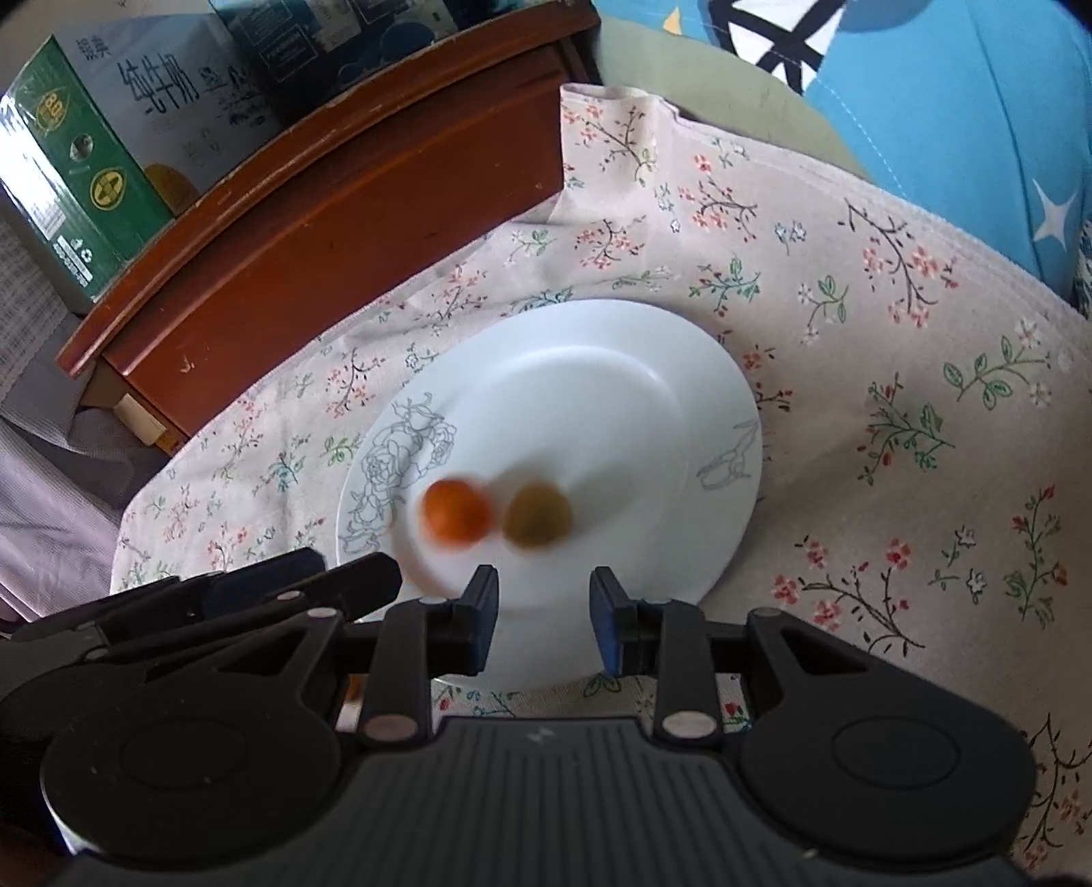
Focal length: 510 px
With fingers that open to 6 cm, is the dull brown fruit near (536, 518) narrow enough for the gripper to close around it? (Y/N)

Y.

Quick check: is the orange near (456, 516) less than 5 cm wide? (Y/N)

Y.

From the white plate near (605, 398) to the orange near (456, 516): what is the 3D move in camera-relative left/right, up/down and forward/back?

6.7 cm to the left, 5.3 cm down, 2.1 cm back.

